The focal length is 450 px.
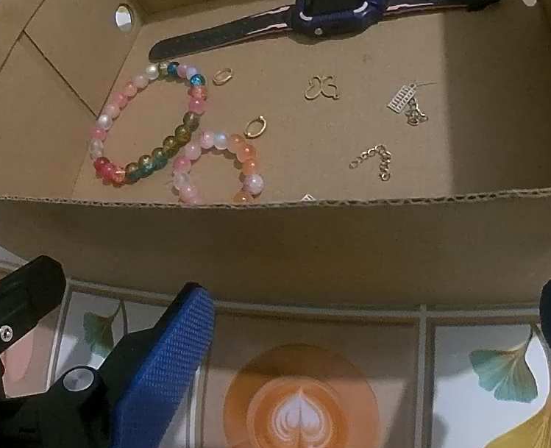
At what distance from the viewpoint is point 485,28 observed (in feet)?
0.704

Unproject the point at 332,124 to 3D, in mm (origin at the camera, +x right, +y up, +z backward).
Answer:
(28, 50, -223)

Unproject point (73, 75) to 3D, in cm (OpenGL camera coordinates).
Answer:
(-13.5, 9.0, -26.4)

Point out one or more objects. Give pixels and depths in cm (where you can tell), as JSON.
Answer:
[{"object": "open cardboard box", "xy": [304, 238], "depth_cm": 10.9}, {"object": "smaller pink bead bracelet", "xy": [221, 168]}, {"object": "large multicoloured bead bracelet", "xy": [146, 125]}, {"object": "tiled-pattern table", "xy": [298, 416], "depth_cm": 17.4}, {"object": "gold butterfly charm", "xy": [320, 87], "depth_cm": 23.5}, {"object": "purple smartwatch", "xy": [338, 7], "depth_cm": 24.1}]

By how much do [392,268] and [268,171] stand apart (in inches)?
4.49

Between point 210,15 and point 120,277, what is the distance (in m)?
0.195

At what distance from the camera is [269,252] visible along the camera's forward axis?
0.124 metres

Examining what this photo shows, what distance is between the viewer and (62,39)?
0.250m

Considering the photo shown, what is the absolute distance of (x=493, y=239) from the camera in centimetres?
9.4

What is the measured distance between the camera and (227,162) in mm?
235

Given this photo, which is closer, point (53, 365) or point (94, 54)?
point (53, 365)

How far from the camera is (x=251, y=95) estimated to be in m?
0.250

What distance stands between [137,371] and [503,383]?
0.438ft

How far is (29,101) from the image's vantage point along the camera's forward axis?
0.759ft

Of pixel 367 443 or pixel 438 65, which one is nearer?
pixel 367 443

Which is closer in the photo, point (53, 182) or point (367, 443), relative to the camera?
point (367, 443)

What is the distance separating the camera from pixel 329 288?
6.16 inches

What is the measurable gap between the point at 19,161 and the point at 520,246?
0.248 m
